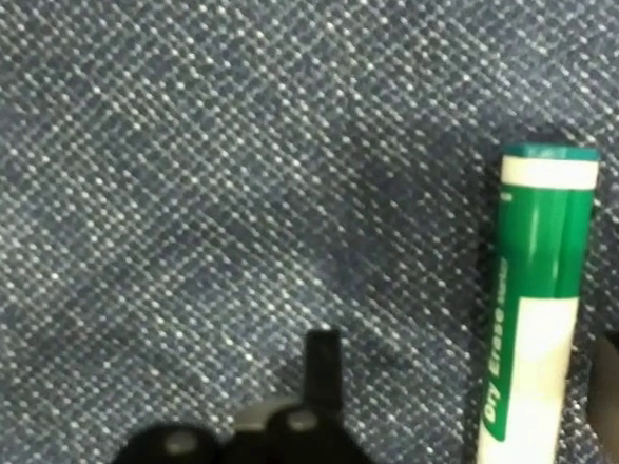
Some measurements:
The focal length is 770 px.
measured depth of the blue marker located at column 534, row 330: 16.2 cm.
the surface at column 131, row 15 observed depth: 17.7 cm.
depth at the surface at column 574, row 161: 15.5 cm.
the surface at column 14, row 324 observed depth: 19.2 cm.
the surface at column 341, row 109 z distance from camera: 17.6 cm.
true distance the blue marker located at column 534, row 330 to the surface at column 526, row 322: 0.2 cm.
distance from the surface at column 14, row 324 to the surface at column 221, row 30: 8.8 cm.
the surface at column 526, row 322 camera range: 16.2 cm.
